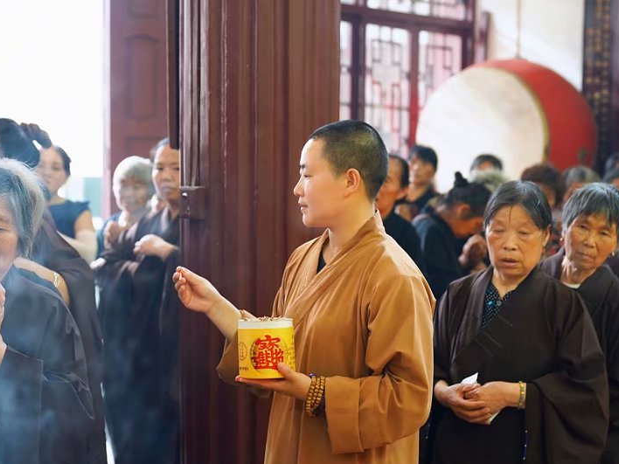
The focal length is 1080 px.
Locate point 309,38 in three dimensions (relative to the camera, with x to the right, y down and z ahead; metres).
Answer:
(0.00, -0.54, 3.05)

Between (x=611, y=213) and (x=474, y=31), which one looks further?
(x=474, y=31)

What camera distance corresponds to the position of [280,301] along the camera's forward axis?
2723 mm

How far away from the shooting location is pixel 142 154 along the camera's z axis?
660 centimetres

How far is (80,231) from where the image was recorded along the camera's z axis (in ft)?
16.4

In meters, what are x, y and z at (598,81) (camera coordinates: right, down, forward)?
(2.19, -1.14, 8.25)

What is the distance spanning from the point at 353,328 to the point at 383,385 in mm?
158

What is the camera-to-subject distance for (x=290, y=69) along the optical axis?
3.01 metres

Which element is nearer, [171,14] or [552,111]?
[171,14]

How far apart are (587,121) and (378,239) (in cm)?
590

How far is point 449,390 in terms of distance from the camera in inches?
114

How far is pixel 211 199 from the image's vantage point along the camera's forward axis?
3.05 metres

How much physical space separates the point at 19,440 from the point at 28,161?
1319 millimetres

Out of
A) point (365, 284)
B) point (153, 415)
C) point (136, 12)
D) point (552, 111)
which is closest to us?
point (365, 284)

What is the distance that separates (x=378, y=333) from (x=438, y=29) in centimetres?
678

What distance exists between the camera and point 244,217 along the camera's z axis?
9.86ft

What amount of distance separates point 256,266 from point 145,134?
146 inches

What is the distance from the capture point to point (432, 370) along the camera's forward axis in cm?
245

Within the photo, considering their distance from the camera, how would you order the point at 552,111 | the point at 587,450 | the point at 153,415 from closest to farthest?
the point at 587,450 < the point at 153,415 < the point at 552,111

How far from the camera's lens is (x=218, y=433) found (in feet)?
10.1

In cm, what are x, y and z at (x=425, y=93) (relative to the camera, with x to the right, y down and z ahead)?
(94, -112, 884)

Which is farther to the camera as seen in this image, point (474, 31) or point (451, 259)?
point (474, 31)

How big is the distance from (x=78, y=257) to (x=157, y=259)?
1035 mm
